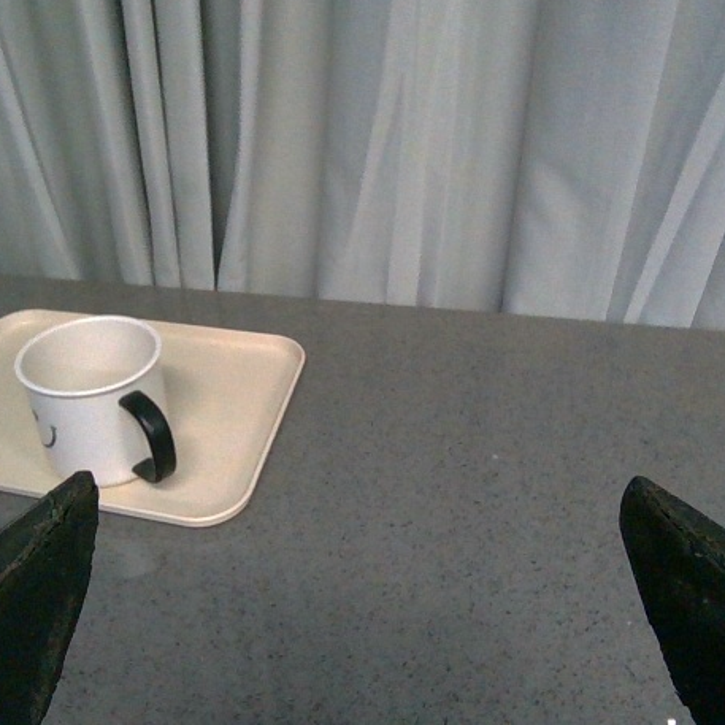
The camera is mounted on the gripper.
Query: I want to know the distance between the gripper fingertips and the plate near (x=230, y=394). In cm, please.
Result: ~42.9 cm
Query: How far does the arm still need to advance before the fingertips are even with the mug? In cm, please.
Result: ~23.9 cm
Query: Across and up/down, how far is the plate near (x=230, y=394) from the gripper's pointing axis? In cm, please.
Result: 7.3 cm left / 22.2 cm down
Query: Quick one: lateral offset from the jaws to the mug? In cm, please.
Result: 14.2 cm left
